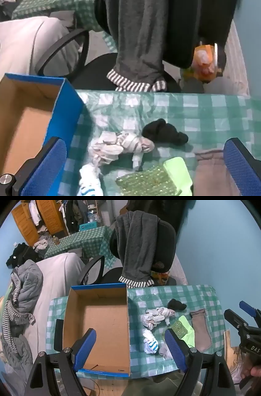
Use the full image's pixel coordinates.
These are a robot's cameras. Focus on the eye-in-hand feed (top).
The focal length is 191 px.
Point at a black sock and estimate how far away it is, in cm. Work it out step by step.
Position in the image: (165, 132)
Edges: (147, 124), (181, 146)
Size in the image = √((181 - 147)² + (146 - 124)²) = 40 px
Actual size ≈ 8.6 cm
Depth = focal length · actual size / size in the image = 191 · 8.6 / 40 = 41.1 cm
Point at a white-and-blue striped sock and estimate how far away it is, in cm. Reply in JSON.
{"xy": [89, 190], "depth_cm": 31.5}
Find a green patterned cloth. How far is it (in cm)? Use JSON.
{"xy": [148, 187], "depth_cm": 34.0}
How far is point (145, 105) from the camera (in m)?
0.461
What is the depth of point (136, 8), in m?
0.633
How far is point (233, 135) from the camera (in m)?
0.392
